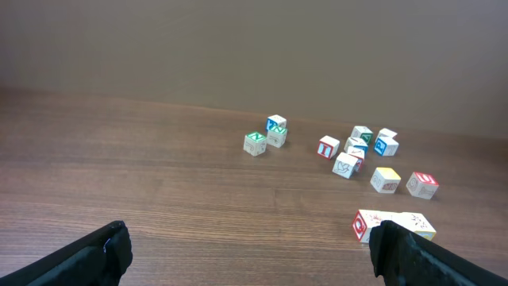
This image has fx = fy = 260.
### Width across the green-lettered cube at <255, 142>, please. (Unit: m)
0.040m

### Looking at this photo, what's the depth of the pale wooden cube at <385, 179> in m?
0.403m

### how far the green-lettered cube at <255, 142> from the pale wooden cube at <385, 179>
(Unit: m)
0.217m

